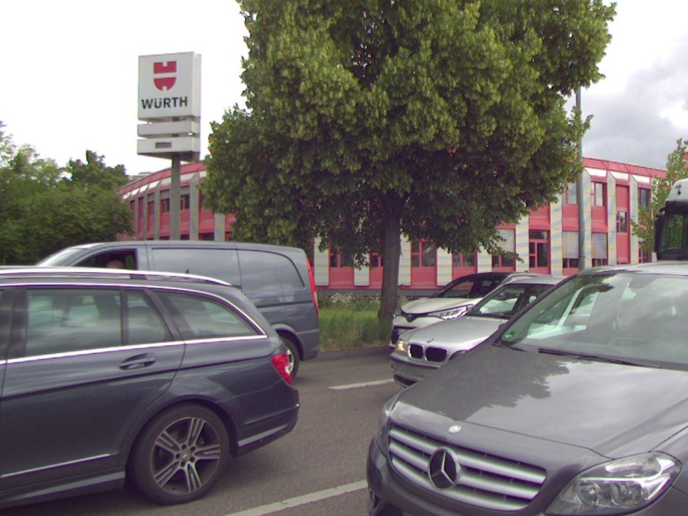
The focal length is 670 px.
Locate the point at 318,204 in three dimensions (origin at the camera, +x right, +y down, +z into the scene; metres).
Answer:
(-0.56, -1.16, 15.05)

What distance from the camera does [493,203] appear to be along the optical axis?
16.7m

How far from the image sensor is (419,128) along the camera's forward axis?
12102 millimetres

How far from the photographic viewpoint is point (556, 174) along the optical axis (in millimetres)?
16307

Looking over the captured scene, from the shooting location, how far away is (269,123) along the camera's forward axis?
12815 mm

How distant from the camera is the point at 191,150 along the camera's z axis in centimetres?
2306

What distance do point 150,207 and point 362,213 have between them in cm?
2779

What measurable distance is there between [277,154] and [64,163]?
177 ft

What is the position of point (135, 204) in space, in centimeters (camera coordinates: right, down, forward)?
(-1388, -345, 4544)

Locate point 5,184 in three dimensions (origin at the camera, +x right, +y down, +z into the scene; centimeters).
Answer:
(-2603, -540, 5267)

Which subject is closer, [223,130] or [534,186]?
[223,130]

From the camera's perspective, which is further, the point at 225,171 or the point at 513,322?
the point at 225,171

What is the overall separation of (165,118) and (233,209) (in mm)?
8631

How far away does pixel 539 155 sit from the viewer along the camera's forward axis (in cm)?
1621

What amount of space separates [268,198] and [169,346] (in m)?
9.83

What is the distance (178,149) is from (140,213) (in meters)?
24.1

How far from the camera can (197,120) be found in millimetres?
22403

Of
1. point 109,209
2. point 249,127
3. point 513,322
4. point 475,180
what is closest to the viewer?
point 513,322

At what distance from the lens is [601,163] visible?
1466 inches

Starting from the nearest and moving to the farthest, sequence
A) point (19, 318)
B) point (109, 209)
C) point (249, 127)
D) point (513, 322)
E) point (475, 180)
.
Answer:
point (19, 318) → point (513, 322) → point (249, 127) → point (475, 180) → point (109, 209)

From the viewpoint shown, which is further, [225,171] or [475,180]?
[475,180]

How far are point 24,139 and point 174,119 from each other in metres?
45.2

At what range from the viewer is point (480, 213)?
49.9 ft
